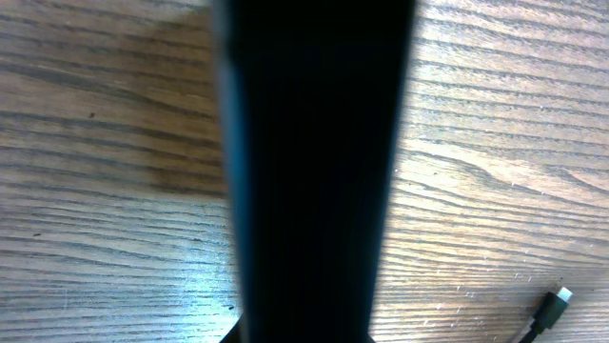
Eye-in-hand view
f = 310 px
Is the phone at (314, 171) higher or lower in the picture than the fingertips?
higher
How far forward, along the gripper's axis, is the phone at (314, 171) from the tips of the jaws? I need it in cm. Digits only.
4.0
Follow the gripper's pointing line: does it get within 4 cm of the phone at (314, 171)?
yep
